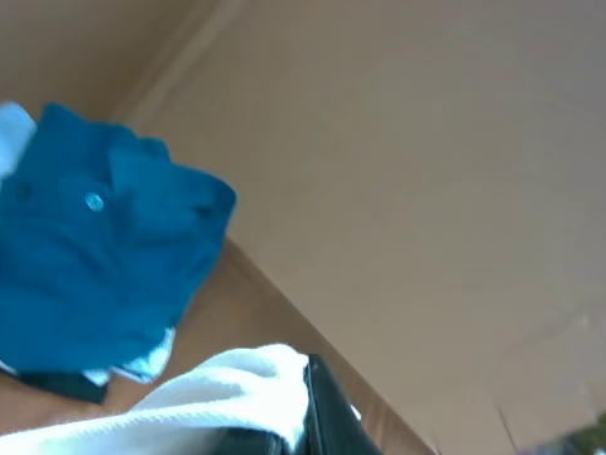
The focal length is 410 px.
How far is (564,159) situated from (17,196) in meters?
0.581

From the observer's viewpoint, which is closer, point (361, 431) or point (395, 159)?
point (361, 431)

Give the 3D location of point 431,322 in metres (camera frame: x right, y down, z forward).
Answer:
(0.192, 0.143, 0.614)

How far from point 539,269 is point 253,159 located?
1.430ft

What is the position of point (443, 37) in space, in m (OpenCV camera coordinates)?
(0.174, -0.236, 0.506)

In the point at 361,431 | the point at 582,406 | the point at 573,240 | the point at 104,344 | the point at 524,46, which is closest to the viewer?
the point at 361,431

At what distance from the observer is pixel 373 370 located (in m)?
0.665

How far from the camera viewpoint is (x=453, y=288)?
1.935 feet

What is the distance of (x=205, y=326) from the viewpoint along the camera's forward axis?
51.2 centimetres

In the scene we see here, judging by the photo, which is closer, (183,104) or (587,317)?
(587,317)

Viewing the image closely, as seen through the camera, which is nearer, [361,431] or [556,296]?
[361,431]

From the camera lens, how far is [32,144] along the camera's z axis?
349 mm

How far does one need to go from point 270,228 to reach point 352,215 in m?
0.136

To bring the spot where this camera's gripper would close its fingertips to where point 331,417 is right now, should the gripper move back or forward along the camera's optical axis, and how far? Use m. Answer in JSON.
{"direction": "back", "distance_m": 0.031}

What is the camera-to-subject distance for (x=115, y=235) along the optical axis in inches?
13.10

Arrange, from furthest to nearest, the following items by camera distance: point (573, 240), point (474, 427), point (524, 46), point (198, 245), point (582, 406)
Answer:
1. point (474, 427)
2. point (582, 406)
3. point (573, 240)
4. point (524, 46)
5. point (198, 245)

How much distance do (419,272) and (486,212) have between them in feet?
0.408

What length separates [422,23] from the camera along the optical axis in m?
0.510

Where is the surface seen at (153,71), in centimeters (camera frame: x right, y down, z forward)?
(-23.1, -24.1, 62.9)

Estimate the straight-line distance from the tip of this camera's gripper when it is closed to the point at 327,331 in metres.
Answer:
0.594

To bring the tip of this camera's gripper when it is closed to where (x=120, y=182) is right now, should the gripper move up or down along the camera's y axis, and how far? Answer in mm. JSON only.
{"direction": "up", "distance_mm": 71}

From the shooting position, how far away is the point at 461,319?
59.9 centimetres

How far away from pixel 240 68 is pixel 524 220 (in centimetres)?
45.0

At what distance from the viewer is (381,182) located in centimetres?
57.9

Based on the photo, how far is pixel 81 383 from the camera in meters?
0.339

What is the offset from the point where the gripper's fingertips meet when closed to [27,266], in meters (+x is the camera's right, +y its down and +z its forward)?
(-0.203, -0.006, 0.204)

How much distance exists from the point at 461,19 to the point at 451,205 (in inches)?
9.10
